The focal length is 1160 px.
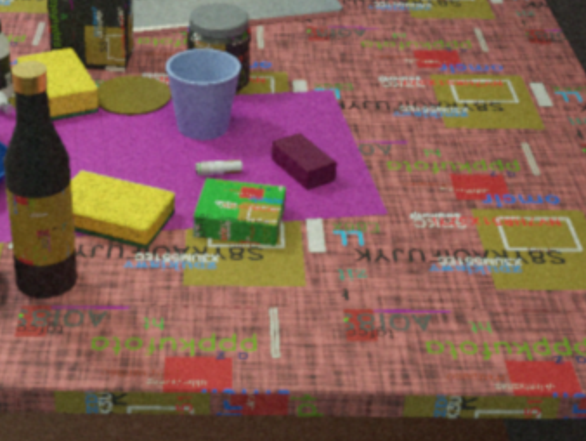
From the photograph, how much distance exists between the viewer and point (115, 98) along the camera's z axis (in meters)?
1.406

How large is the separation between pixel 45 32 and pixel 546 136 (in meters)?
0.679

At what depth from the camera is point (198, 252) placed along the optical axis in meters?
1.168

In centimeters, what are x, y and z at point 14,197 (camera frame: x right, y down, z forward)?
(-25.2, -2.1, 103.6)

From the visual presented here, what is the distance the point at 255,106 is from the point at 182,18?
0.799ft

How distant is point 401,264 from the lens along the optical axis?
3.831 ft

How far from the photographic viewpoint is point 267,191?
1.213 m

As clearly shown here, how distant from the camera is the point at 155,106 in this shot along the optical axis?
54.83 inches

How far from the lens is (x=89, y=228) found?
1.175 metres

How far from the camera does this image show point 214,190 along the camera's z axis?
1.211 metres

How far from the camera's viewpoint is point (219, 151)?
1.323m

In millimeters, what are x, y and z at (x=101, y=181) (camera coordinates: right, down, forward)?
(-203, -41, 1217)

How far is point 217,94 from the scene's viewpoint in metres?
1.301

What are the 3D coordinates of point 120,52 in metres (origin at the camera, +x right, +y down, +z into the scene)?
(-0.220, -0.213, 1.454)
